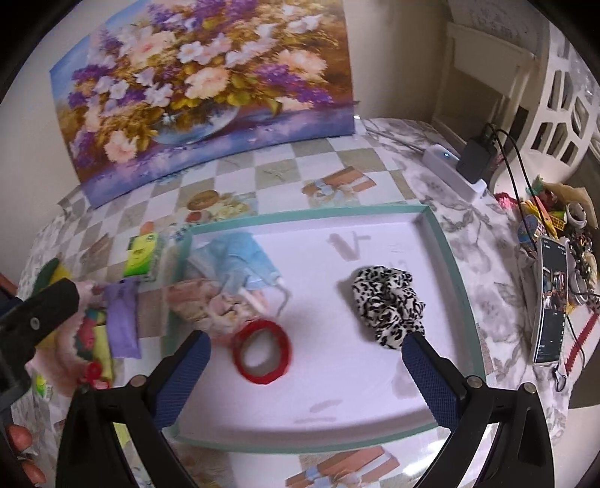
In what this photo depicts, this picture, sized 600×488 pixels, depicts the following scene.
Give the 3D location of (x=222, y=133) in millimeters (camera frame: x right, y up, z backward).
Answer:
(-141, 227, -335)

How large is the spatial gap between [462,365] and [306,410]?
0.531 feet

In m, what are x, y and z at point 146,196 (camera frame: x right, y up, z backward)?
(-0.292, 0.125, -0.340)

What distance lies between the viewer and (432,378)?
7.3cm

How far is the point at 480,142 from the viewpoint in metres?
0.218

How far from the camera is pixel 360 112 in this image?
41.1 cm

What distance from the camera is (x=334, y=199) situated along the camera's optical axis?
0.293m

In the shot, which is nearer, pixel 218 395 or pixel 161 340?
pixel 218 395

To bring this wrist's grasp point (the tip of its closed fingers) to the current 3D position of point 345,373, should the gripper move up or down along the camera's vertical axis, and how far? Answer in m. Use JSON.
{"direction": "down", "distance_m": 0.063}

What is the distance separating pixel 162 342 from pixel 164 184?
0.291 m

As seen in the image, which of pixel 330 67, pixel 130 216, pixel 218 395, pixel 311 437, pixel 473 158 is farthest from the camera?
pixel 130 216

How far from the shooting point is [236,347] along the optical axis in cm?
19.1

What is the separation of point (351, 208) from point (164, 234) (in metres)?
0.260

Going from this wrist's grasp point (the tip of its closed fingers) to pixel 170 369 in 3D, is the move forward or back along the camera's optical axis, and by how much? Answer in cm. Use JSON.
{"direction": "back", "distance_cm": 5.9}

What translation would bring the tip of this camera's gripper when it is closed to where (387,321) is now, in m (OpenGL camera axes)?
(0.068, -0.011, -0.051)

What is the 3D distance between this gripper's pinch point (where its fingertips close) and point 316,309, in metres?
0.094

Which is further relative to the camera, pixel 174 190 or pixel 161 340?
pixel 174 190

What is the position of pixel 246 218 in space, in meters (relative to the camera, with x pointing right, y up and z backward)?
(-0.064, 0.051, -0.249)

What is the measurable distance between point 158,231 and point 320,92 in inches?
13.63

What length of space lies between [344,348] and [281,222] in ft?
0.496

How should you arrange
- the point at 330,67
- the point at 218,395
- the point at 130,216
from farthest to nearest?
the point at 130,216
the point at 330,67
the point at 218,395

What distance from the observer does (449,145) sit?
36.4 cm

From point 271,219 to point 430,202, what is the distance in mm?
223

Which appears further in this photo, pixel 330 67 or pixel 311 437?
pixel 330 67

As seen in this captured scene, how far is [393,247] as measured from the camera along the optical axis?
0.822ft

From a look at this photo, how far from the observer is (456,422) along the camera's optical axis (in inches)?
2.01

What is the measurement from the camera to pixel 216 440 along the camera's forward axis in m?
0.162
